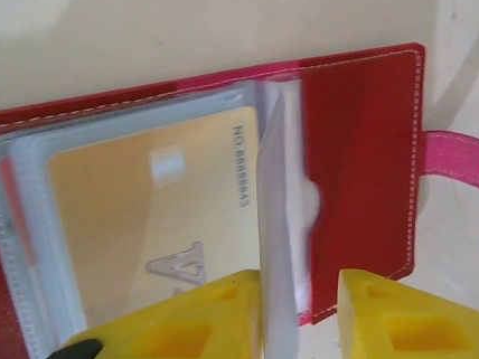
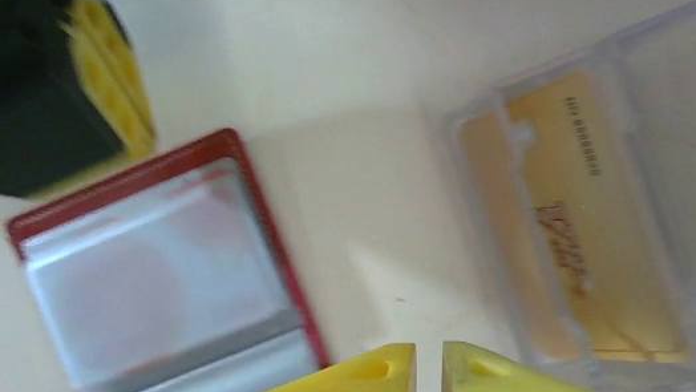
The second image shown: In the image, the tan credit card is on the right.
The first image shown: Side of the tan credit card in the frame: left.
